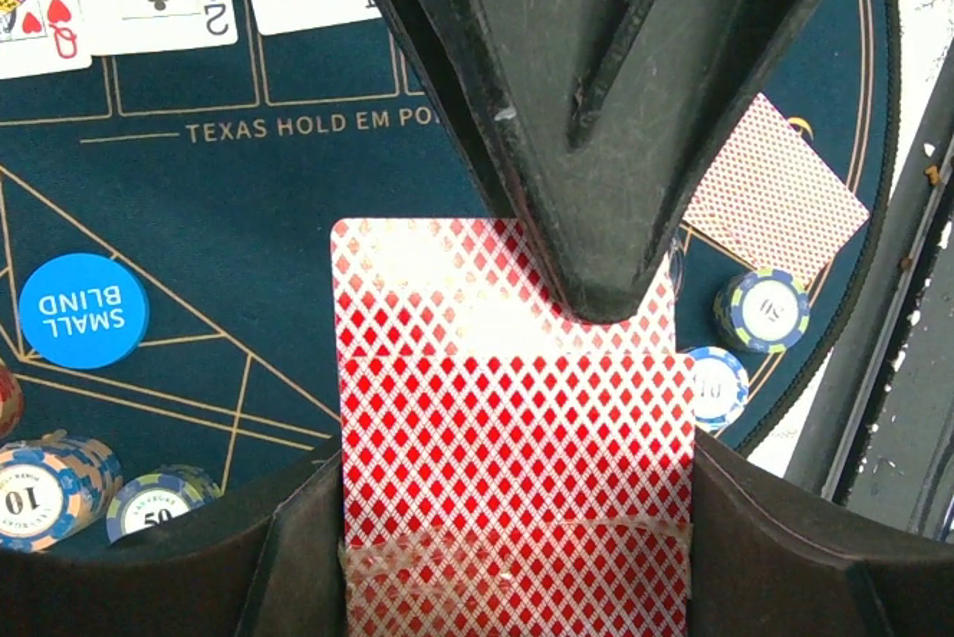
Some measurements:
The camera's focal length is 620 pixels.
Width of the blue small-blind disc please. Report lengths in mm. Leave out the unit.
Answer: 52
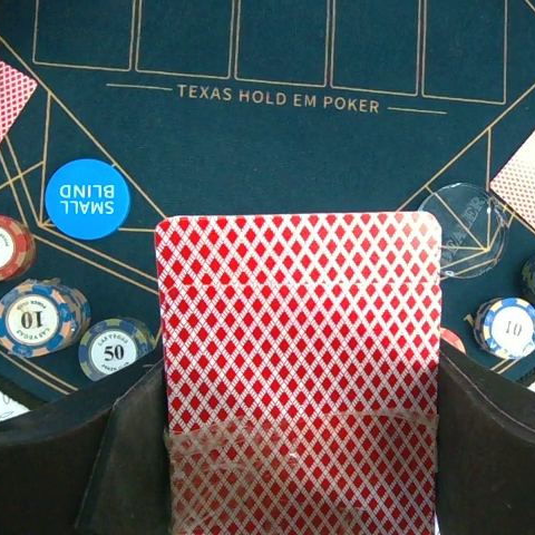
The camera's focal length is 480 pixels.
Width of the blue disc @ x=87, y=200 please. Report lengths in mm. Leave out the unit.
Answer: 51
